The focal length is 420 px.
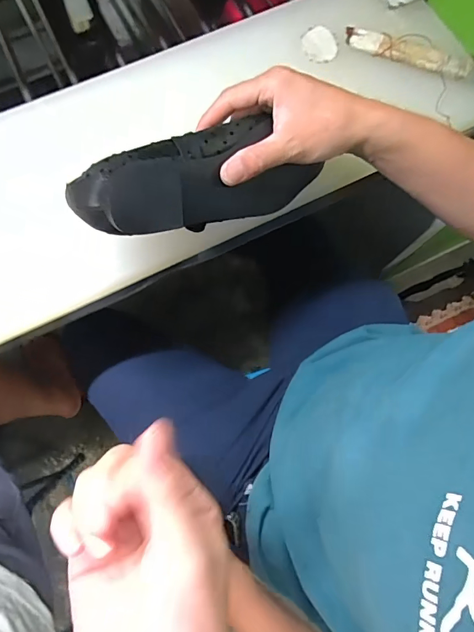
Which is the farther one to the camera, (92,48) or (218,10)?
(218,10)

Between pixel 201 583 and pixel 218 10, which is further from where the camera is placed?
pixel 218 10

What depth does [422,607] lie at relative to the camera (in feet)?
0.72

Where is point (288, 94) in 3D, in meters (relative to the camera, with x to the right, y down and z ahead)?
(0.040, -0.190, 0.368)

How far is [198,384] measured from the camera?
0.55 m

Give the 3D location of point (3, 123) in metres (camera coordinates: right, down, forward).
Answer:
(-0.271, -0.219, 0.457)

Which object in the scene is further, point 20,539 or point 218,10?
point 218,10

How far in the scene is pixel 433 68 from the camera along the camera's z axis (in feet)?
1.67

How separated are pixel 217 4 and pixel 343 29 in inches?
8.49

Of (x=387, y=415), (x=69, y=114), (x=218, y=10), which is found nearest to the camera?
(x=387, y=415)

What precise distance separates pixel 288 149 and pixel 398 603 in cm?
32.8

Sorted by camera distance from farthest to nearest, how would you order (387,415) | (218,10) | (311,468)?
1. (218,10)
2. (311,468)
3. (387,415)

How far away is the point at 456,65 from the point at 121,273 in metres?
0.44

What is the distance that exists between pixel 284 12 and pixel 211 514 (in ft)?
1.84

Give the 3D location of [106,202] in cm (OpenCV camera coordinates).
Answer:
(-9.8, -8.2, 29.9)

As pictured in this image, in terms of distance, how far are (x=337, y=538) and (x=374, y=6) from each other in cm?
58.7

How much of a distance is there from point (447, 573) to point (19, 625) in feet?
1.50

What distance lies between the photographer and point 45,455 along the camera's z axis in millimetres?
1066

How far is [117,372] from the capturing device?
55.0cm

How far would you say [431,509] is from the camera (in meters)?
0.24

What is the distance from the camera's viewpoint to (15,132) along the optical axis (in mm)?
466

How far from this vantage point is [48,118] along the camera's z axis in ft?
1.59

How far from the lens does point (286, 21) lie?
0.51 meters
